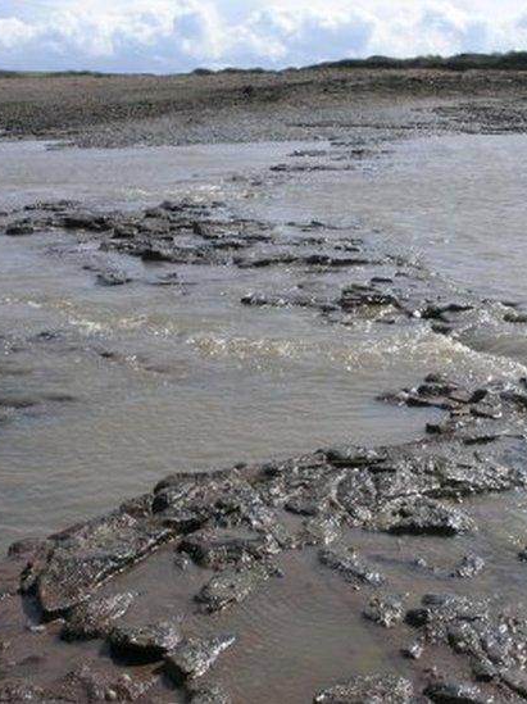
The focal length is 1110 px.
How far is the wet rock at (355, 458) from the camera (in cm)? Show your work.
Edge pixels: (324, 457), (388, 455)
Actual size ≈ 35.0 cm
Apparent size = sqrt((388 - 324)^2 + (457 - 455)^2) = 64 px
Depth = focal length * actual size / apparent size = 1110 * 35.0 / 64 = 607.0 cm
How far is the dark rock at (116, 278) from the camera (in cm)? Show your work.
Edge pixels: (95, 279), (132, 279)
Actual size ≈ 37.1 cm
Apparent size = 132 - 95 = 37 px
Depth = focal length * actual size / apparent size = 1110 * 37.1 / 37 = 1113.0 cm
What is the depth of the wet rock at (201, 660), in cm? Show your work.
Edge pixels: (180, 677), (232, 635)
Actual size ≈ 26.1 cm
Apparent size = sqrt((232 - 180)^2 + (677 - 635)^2) = 67 px
Depth = focal length * actual size / apparent size = 1110 * 26.1 / 67 = 432.4 cm
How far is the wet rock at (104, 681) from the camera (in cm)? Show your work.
Edge pixels: (46, 688), (149, 687)
Actual size ≈ 38.1 cm
Apparent size = sqrt((149 - 46)^2 + (688 - 687)^2) = 103 px
Depth = focal length * actual size / apparent size = 1110 * 38.1 / 103 = 410.6 cm
